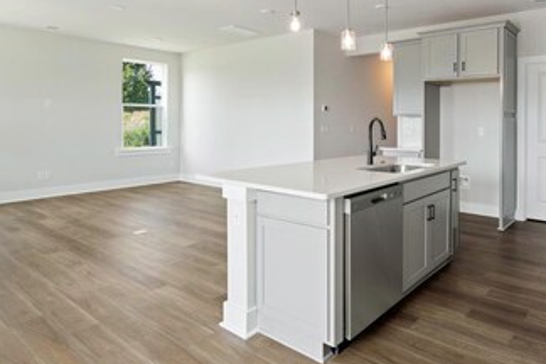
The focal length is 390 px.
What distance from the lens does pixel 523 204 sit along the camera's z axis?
4.51 metres

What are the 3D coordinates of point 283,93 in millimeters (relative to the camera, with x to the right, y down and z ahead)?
(250, -1509, 6403)

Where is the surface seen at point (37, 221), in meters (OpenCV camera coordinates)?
(-2.82, 0.41, 5.69)

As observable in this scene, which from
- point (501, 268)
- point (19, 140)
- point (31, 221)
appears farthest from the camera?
point (19, 140)

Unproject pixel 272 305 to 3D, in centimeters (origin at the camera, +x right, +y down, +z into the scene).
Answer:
(4, 70, 245)

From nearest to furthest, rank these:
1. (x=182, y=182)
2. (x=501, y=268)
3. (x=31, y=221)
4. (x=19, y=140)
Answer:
(x=501, y=268) < (x=31, y=221) < (x=19, y=140) < (x=182, y=182)

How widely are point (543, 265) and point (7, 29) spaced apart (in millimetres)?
7772

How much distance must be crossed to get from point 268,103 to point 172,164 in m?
2.97

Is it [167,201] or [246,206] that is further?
[167,201]

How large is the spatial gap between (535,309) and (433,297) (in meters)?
0.67

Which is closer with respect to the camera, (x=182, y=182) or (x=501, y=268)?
(x=501, y=268)

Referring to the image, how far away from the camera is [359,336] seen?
2390mm

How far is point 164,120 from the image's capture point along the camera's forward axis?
8546 millimetres

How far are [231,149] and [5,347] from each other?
5.19 metres

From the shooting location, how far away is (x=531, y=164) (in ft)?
14.3

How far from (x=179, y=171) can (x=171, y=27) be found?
3.43 m

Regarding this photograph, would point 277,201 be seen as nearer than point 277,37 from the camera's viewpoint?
Yes

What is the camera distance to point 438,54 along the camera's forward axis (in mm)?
4394

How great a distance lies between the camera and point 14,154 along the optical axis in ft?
22.7

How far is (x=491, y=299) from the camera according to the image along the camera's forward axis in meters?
2.65

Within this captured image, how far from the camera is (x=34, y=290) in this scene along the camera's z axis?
3464 millimetres

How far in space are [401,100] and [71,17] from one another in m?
4.75

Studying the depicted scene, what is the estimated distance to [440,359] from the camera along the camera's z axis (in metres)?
2.08
